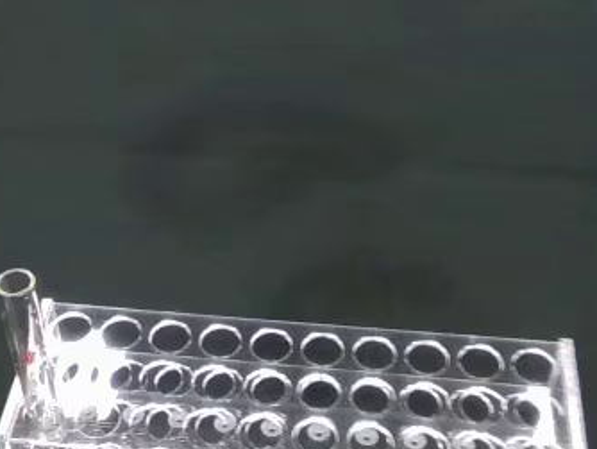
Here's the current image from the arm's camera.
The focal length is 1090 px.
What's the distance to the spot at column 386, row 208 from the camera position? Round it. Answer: 68 cm
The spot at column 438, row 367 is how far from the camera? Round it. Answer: 52 cm
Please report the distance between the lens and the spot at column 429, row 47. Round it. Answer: 80 cm
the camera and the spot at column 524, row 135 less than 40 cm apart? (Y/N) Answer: N
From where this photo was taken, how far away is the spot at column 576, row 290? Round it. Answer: 63 cm
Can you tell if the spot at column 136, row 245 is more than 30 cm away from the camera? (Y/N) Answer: Y
